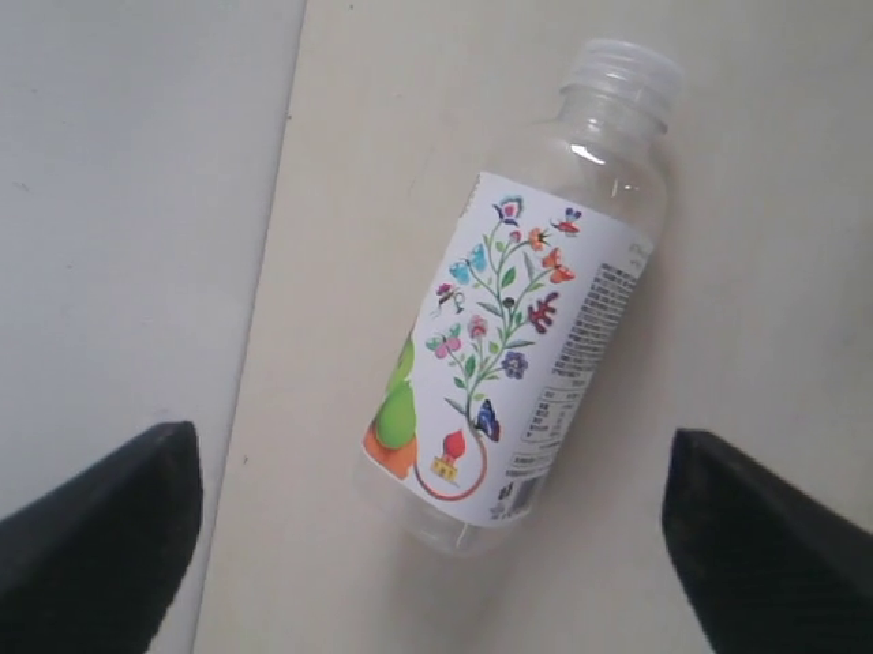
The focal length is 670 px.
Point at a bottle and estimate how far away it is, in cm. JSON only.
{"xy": [562, 218], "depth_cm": 21.1}
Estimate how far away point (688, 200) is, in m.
0.256
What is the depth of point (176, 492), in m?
0.108
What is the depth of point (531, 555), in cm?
27.4
